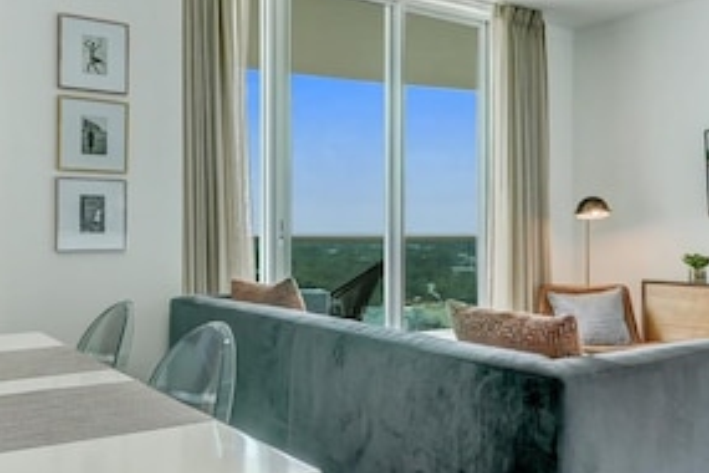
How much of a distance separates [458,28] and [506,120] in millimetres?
768

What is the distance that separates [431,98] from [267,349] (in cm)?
306

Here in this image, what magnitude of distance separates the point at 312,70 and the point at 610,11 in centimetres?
251

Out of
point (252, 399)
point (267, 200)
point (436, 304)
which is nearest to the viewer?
point (252, 399)

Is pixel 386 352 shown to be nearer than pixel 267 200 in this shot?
Yes

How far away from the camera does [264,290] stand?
10.4 feet

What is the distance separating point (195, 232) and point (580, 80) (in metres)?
3.72

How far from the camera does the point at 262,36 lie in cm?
432

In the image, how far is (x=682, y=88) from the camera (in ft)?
17.9

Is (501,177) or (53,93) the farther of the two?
(501,177)

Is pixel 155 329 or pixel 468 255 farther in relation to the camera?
pixel 468 255

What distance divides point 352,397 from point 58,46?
2042 mm

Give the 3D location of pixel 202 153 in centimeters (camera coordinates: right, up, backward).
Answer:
(-83, 45, -385)

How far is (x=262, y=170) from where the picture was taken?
4266 mm

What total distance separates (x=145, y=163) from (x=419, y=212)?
2.29 m

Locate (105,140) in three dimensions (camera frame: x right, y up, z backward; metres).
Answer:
(-1.16, 0.44, -3.24)

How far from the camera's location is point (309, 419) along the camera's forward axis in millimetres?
2447

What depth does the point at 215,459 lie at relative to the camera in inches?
44.9

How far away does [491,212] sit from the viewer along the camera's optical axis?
18.2 feet

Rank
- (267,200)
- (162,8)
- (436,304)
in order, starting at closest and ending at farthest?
1. (162,8)
2. (267,200)
3. (436,304)

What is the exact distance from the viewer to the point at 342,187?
4.70 metres

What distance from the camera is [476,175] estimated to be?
5532 millimetres

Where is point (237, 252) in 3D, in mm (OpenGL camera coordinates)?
(-662, -88, -3971)
